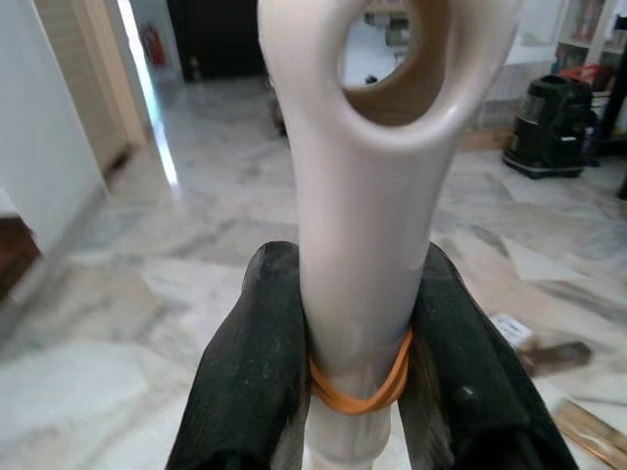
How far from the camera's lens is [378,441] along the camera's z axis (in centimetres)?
10.2

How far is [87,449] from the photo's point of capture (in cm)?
86.2

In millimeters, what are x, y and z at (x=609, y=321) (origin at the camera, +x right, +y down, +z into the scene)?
(810, 251, 1109)

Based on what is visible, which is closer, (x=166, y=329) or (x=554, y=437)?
(x=554, y=437)

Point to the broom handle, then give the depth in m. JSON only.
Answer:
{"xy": [362, 255], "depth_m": 0.058}

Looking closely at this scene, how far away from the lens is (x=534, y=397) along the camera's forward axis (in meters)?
0.06

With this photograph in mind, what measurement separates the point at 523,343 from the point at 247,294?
3.637ft

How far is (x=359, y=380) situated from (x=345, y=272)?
0.02m

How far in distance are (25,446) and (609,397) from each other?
4.333ft

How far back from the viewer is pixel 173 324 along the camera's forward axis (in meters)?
1.16

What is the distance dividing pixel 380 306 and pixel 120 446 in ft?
3.36

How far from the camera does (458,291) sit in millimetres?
77

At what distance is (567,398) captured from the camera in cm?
92.3

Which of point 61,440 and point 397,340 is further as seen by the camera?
point 61,440

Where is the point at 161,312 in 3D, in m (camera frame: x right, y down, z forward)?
(-0.473, 0.244, 1.197)

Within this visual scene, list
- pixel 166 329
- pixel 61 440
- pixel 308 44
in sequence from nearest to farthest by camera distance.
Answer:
pixel 308 44 → pixel 61 440 → pixel 166 329

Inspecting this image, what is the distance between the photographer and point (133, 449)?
0.86 meters

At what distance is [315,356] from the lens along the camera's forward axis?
0.07 metres
